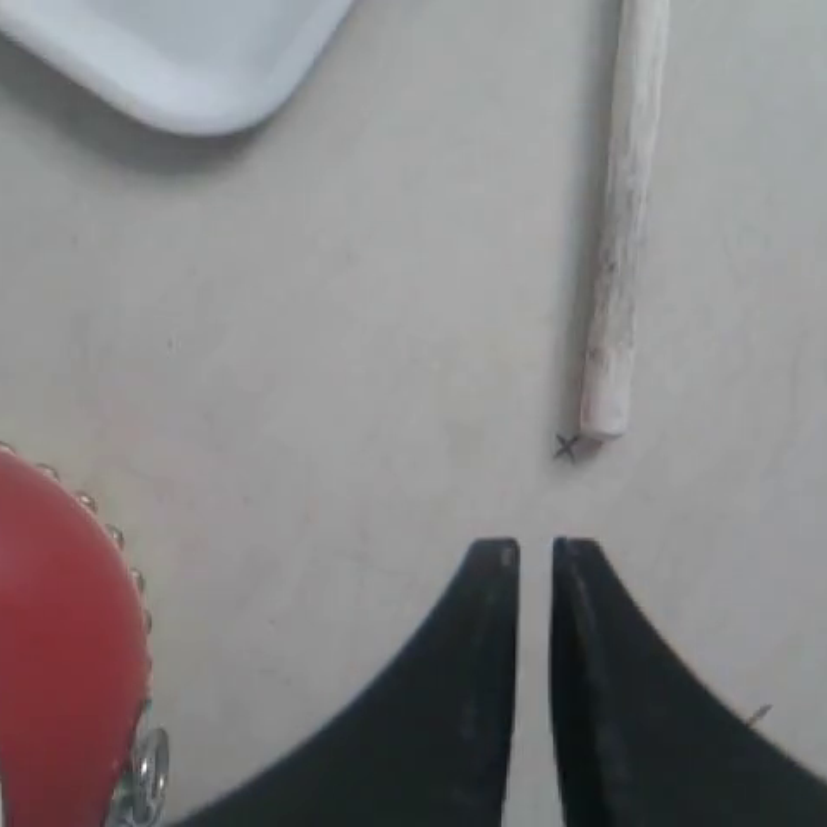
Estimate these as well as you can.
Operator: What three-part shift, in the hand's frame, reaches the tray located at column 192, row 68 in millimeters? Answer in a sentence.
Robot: Head 93mm to the left, 69mm up and 140mm forward.
